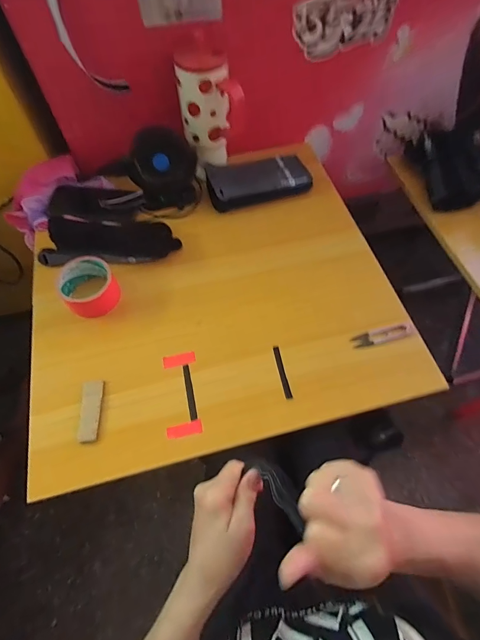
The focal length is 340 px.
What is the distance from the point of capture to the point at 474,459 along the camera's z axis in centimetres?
97.6

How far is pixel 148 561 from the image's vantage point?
0.873 metres

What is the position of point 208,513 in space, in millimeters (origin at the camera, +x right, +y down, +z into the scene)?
(-30, 189, 331)

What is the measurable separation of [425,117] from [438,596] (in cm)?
91.2

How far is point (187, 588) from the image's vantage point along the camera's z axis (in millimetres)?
320

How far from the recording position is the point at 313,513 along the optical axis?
0.850 feet

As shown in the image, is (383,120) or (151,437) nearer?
(151,437)

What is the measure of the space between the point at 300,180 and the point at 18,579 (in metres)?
1.119

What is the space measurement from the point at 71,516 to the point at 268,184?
37.26 inches

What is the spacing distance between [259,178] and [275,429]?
47.3 cm

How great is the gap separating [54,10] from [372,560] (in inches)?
29.08

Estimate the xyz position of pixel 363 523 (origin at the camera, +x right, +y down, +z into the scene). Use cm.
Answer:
(8.9, 14.7, 24.5)

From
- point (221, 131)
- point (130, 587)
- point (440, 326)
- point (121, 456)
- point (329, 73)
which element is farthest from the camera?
point (440, 326)

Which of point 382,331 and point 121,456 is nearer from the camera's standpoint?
point 121,456

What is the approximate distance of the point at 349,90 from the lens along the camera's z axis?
0.733 metres

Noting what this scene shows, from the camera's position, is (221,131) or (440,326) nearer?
(221,131)

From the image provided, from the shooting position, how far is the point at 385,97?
73.7 cm

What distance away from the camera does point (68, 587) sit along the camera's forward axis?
0.832 metres

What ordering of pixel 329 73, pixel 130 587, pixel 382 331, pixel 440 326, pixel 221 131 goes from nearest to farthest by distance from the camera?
pixel 382 331 < pixel 221 131 < pixel 329 73 < pixel 130 587 < pixel 440 326

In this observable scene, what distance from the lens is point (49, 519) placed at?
2.851 ft

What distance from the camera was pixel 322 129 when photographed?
763mm

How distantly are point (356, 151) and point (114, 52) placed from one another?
57.4cm

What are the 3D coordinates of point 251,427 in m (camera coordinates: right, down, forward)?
(0.018, 0.168, 0.533)
